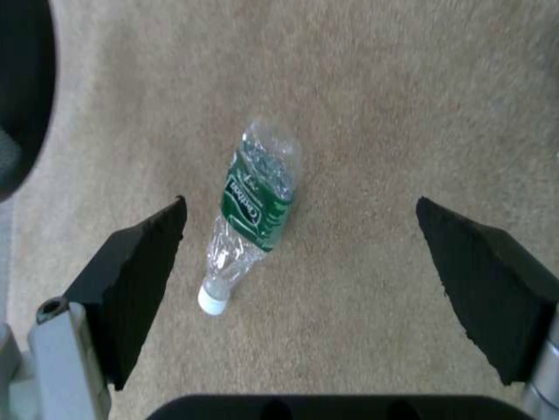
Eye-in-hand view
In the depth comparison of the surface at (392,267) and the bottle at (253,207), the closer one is the surface at (392,267).
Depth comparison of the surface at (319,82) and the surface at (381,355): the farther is the surface at (319,82).
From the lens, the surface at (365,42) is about 25.2 cm away.
